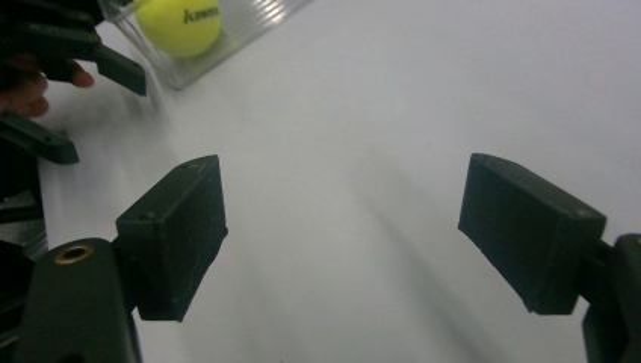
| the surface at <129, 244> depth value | 7 centimeters |
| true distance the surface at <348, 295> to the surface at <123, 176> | 20 centimeters |
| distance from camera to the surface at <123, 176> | 25 centimeters |
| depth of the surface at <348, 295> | 16 centimeters |
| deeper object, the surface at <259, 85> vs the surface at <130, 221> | the surface at <259, 85> |
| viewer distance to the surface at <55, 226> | 25 centimeters |
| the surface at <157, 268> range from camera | 7 centimeters |
